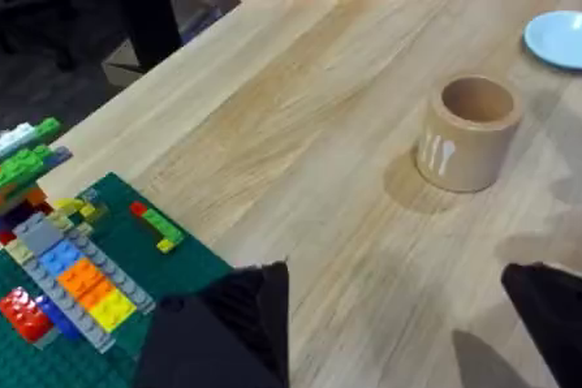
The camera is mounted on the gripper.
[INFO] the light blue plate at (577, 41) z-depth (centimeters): 40.7
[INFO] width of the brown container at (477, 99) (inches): 2.0
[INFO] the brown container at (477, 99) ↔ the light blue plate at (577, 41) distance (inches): 6.7
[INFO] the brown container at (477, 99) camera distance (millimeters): 318
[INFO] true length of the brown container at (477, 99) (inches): 3.0
